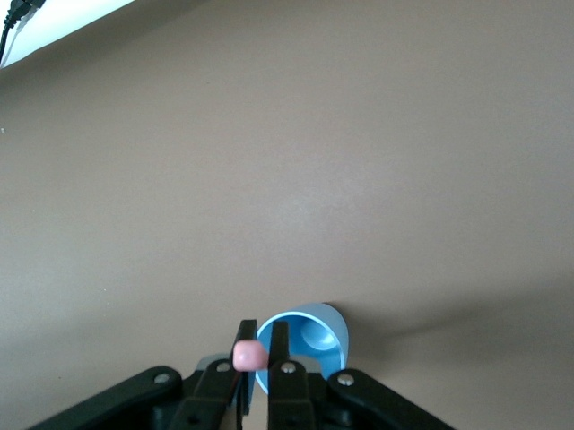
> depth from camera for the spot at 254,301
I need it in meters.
0.409 m.
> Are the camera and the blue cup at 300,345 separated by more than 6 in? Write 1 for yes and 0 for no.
1
